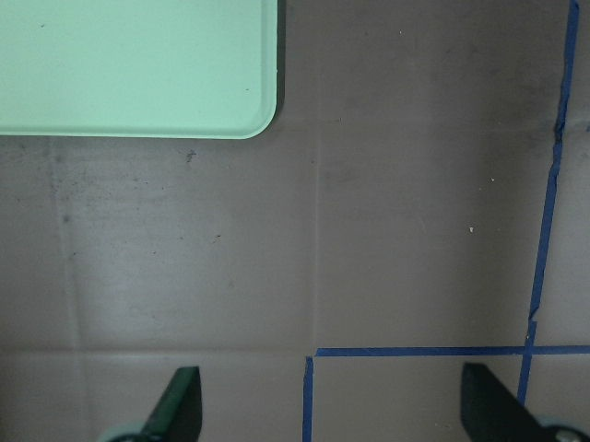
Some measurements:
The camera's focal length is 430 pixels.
Query: What is the distance between the camera and the spot at <339, 247>?
Result: 435 mm.
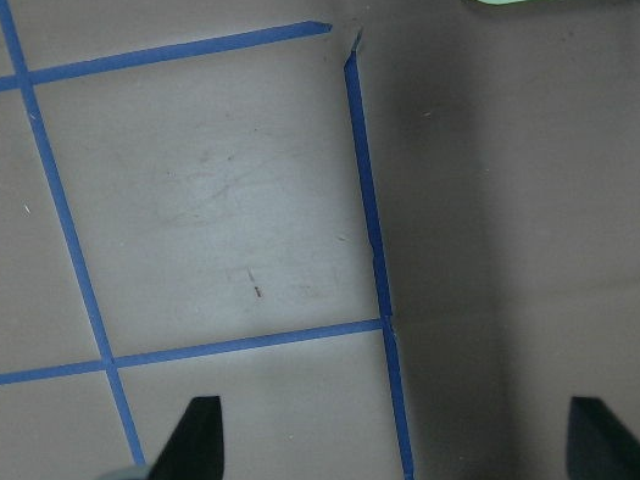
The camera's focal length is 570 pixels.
Query: What is the distance between the camera and the spot at <456, 459>?
Result: 536 mm.
